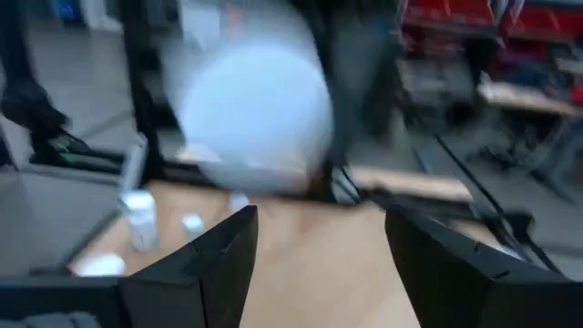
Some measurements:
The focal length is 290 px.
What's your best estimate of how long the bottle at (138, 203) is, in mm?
96 mm
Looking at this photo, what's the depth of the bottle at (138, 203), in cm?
43.6 cm
